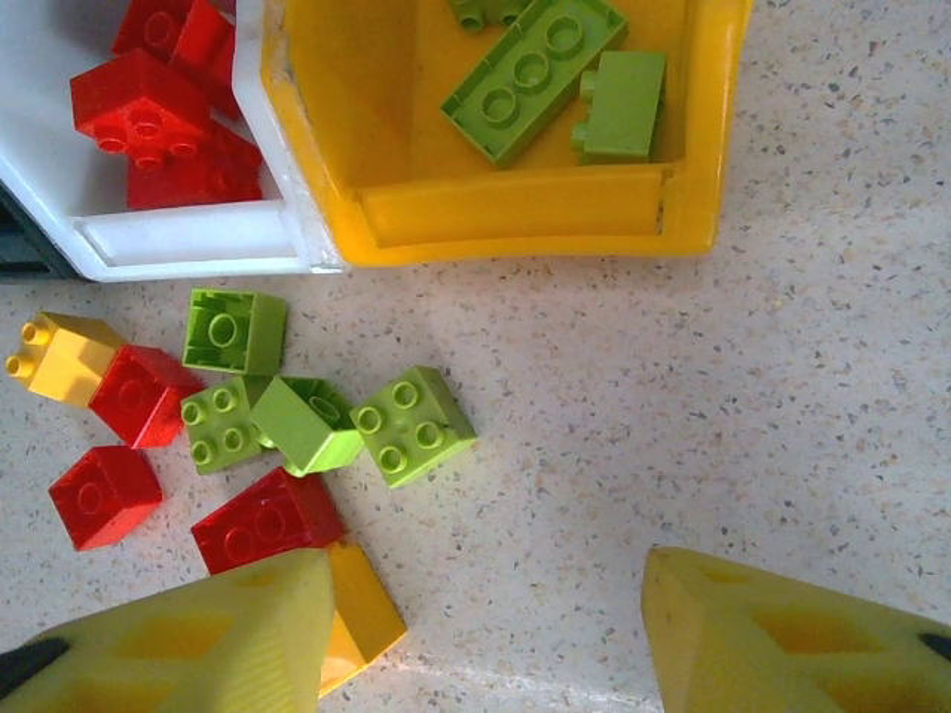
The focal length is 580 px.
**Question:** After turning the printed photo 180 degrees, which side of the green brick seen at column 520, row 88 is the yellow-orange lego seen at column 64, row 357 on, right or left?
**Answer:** right

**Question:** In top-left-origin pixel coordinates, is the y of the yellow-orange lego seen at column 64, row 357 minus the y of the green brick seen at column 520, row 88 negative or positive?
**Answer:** positive

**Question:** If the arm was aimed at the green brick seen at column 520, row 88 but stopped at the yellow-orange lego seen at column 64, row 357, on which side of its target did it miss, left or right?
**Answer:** left

